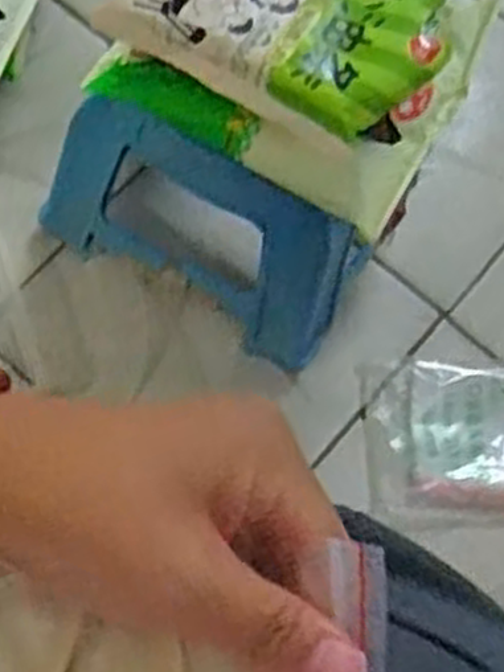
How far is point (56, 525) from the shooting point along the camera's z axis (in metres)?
0.248

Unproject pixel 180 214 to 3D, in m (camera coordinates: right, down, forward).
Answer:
(-0.069, -0.116, 0.949)

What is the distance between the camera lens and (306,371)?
91.7cm

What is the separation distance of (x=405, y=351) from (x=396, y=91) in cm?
38.4

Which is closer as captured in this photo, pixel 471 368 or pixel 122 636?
pixel 122 636

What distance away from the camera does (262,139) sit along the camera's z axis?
0.647m

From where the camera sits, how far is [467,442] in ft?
2.976

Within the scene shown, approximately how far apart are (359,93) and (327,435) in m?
0.400

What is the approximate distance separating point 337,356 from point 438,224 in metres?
0.163

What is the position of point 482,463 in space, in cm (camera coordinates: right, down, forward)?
(19.8, 11.2, 90.3)

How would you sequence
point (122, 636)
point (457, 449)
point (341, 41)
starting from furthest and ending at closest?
point (457, 449)
point (341, 41)
point (122, 636)

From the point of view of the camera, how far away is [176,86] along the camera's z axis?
25.00 inches

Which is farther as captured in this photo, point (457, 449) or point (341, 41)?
point (457, 449)

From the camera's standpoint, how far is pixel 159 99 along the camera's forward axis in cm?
65.2

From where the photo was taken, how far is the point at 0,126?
914 millimetres

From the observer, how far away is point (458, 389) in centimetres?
92.3

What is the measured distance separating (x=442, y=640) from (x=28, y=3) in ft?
2.229

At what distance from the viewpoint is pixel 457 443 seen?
35.63 inches

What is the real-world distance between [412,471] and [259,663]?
65.4 cm

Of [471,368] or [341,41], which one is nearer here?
[341,41]

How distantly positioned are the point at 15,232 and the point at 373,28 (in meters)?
0.443

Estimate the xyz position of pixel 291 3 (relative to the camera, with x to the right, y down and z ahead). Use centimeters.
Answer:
(2.3, -19.9, 60.0)

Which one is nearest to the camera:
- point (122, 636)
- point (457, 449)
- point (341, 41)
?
point (122, 636)
